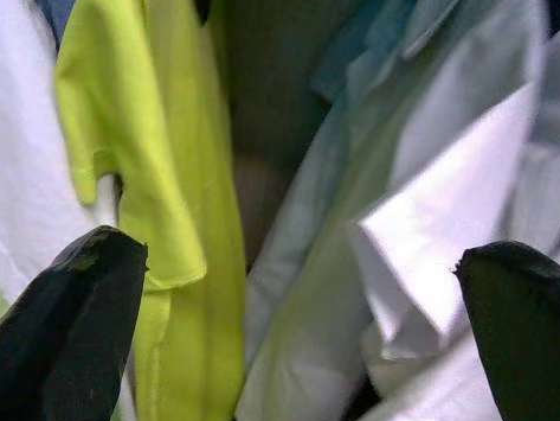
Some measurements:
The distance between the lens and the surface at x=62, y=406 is 0.063 meters.
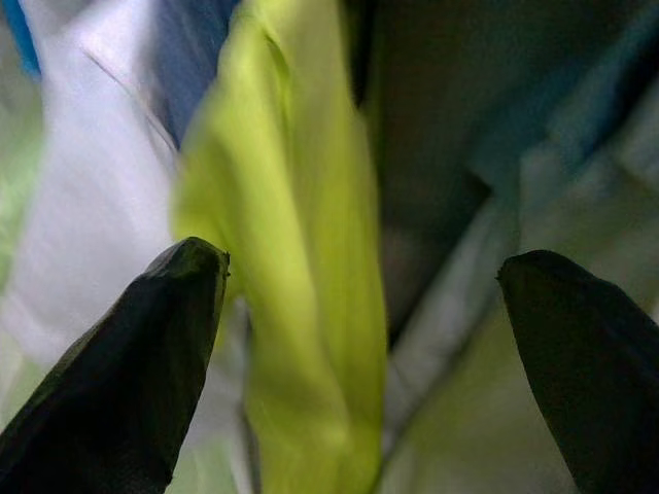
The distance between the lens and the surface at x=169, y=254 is 0.087 meters.
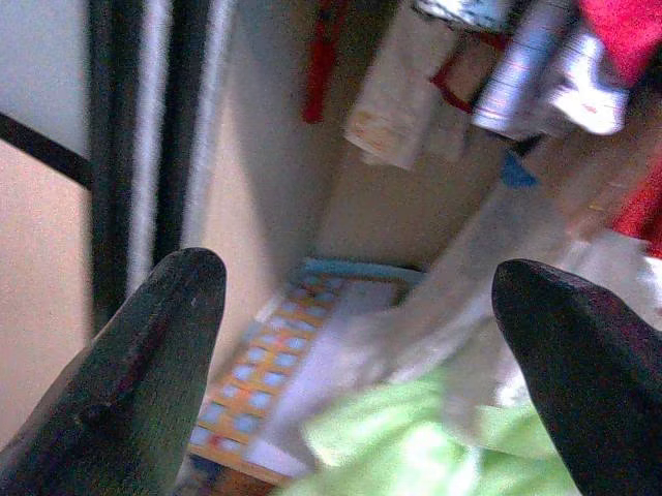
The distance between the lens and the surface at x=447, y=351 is 0.434 meters.
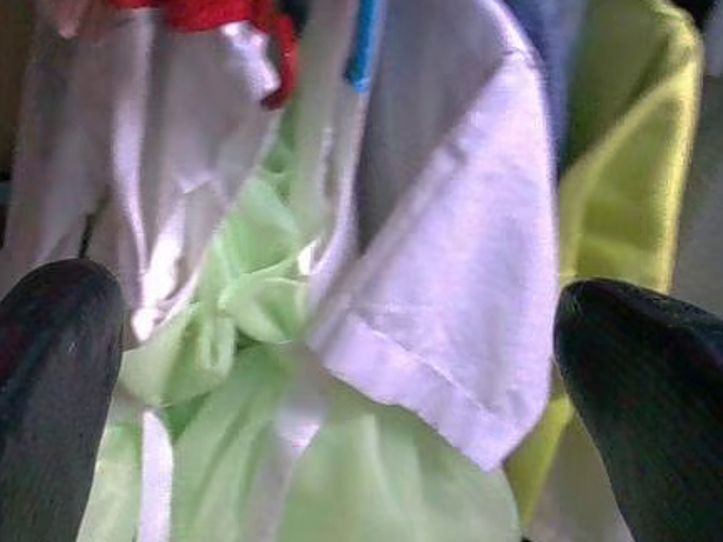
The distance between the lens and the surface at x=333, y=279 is 0.317 meters.
